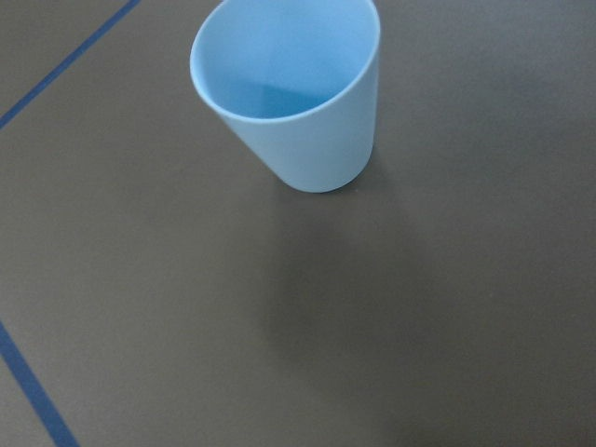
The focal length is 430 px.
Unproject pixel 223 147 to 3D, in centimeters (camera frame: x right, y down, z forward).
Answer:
(-4.5, -4.7, 26.0)

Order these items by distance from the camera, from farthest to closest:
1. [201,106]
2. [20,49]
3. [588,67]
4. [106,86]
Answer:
[20,49], [106,86], [201,106], [588,67]

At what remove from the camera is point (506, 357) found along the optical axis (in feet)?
0.599

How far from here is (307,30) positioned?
0.658ft

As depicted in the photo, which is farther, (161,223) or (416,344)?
(161,223)

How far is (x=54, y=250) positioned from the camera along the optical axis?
263 millimetres

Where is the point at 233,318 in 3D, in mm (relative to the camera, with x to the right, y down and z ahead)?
(-33, 47, 219)

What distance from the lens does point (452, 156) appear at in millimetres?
222

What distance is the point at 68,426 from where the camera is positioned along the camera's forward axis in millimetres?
219

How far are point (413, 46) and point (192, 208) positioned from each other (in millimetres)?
159

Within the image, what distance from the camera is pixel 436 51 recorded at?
24.8 cm

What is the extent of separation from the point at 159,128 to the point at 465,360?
22.1 cm

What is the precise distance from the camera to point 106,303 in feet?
0.789

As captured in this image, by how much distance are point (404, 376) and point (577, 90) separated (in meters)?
0.167

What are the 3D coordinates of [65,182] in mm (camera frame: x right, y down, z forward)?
(-151, -28, 281)

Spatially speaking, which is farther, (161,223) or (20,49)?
(20,49)

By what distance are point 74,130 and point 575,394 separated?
32.0 cm

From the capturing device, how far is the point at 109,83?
1.003ft

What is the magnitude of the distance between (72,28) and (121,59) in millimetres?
68

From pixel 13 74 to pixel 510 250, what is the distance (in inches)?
14.64

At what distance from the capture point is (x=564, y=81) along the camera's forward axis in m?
0.222

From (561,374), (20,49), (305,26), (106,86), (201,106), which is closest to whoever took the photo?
(561,374)

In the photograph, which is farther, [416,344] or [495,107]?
[495,107]
